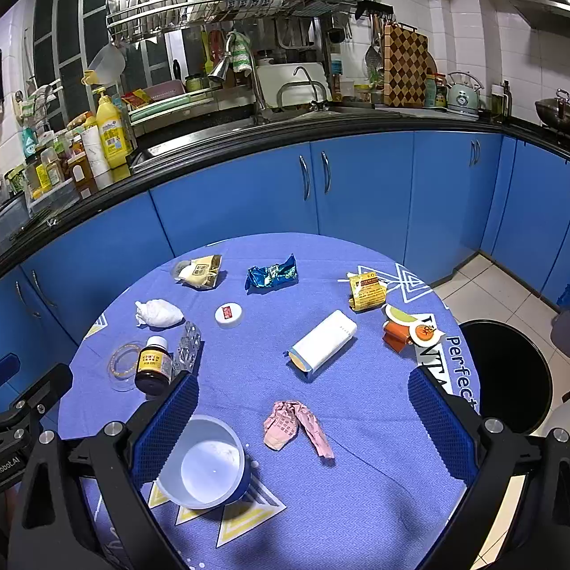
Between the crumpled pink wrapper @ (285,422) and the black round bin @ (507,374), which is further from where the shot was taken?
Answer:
the black round bin
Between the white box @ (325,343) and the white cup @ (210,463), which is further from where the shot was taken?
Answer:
the white box
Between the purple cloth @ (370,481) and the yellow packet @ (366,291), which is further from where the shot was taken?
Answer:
the yellow packet
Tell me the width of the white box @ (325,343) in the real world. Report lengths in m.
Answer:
0.037 metres
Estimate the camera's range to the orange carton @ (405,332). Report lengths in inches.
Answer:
11.1 inches
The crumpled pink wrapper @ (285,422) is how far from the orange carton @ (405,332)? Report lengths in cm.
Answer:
15.7 centimetres
